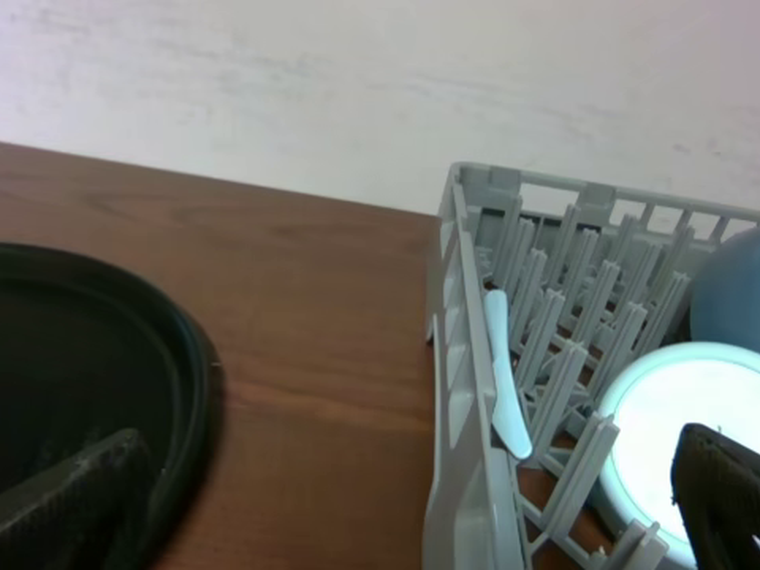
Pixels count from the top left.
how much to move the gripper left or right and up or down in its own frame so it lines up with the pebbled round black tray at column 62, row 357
left: 0.223 m and down: 0.106 m
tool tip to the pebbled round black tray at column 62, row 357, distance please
0.319 m
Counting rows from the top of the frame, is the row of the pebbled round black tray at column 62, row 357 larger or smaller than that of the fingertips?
smaller
